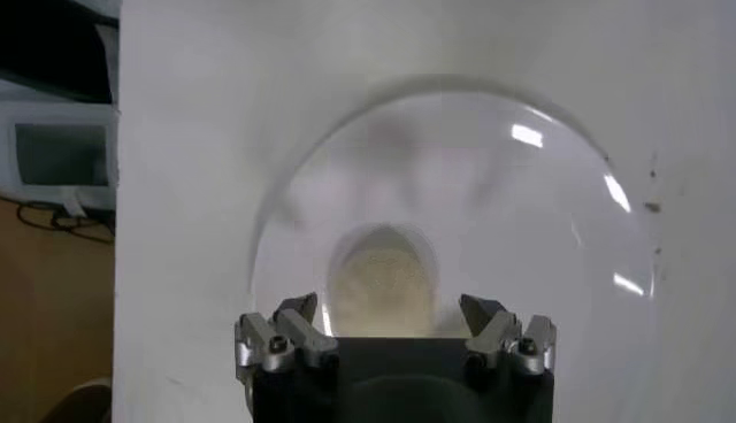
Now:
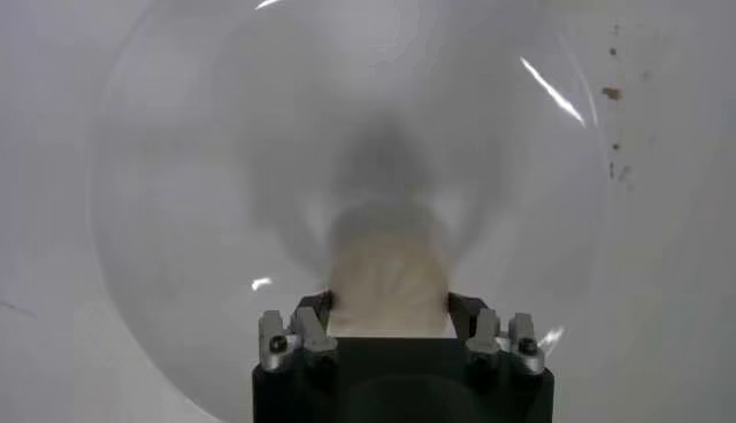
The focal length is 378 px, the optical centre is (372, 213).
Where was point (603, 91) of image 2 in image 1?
[645, 205]
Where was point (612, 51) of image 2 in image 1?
[652, 173]
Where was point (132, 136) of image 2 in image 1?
[281, 251]
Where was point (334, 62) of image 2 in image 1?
[431, 190]
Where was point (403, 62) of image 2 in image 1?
[484, 189]
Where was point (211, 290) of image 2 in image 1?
hidden
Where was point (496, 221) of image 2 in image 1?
[557, 314]
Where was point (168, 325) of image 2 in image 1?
hidden
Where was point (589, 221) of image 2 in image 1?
[637, 317]
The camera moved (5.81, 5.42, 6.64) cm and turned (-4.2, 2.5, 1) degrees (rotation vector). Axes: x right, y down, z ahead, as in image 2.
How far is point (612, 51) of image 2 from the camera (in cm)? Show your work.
Match in image 1: (652, 173)
Lens distortion: small
Corrected for the turn = (652, 173) rotated by (4.2, -2.5, -1) degrees = (629, 142)
Disparity in y = 142 - 51 = 91 px
Pixels from centre = 142 - 213 = -71 px
Depth = (focal length * move down - pixels from centre * move ahead) / disparity = (378 * 5.42 - (-71) * 6.64) / 91 = (2048.76 - (-471.44)) / 91 = 2520.2 / 91 = 27.7 cm
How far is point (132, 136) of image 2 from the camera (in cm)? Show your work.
Match in image 1: (281, 251)
Lens distortion: small
Corrected for the turn = (281, 251) rotated by (4.2, -2.5, -1) degrees = (264, 225)
Disparity in x = 264 - 132 = 132 px
Pixels from centre = 264 - 372 = -108 px
Depth = (focal length * move right - pixels from centre * move ahead) / disparity = (378 * 5.81 - (-108) * 6.64) / 132 = (2196.18 - (-717.12)) / 132 = 2913.3 / 132 = 22.1 cm
